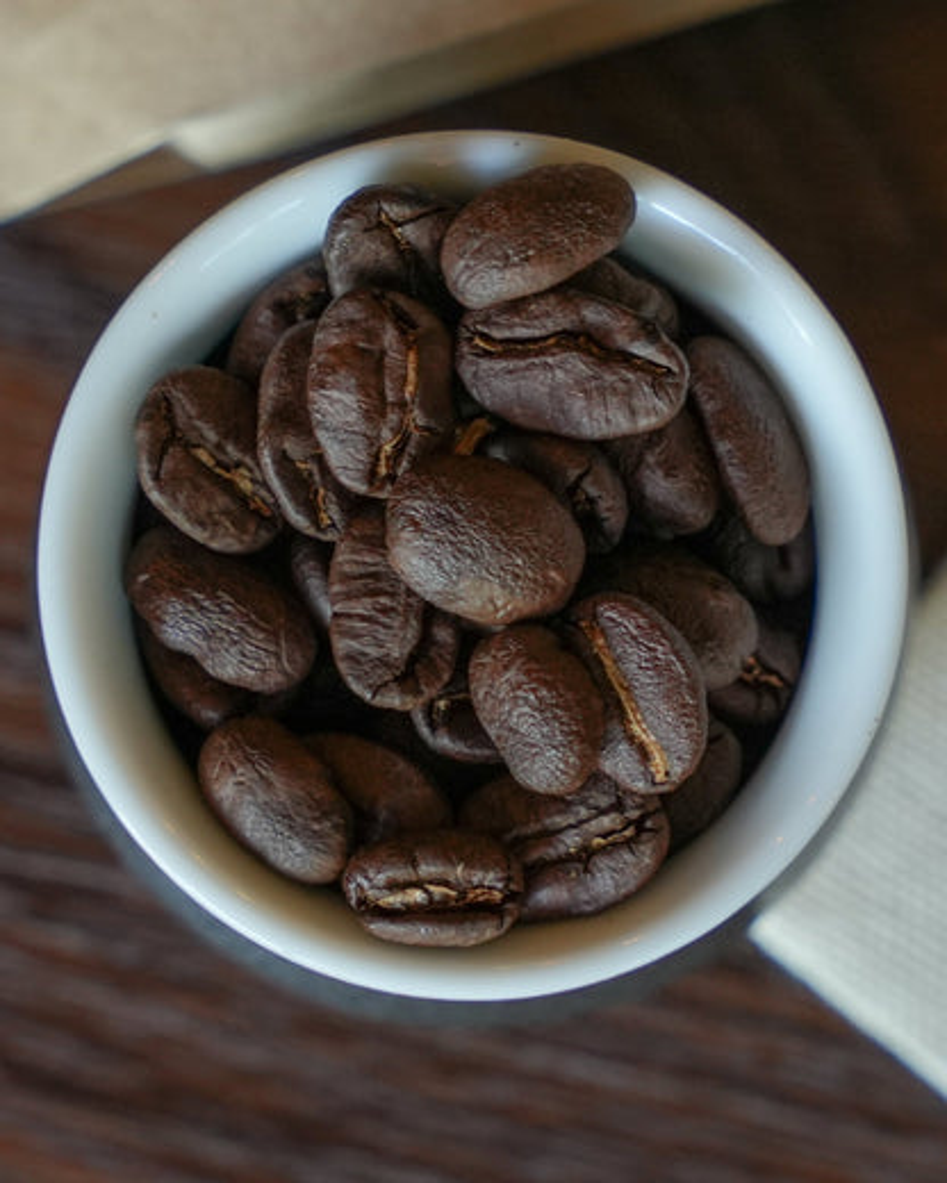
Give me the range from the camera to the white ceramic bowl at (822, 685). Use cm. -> Its depth is about 12.8 centimetres.
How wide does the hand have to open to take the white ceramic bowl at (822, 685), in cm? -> Just about 5.6 centimetres.
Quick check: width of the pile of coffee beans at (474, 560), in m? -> It measures about 0.042 metres.
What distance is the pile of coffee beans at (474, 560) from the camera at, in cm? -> It's 11.9 centimetres away.
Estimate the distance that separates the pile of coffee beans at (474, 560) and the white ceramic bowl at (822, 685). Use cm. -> I'd say 2.6 centimetres.
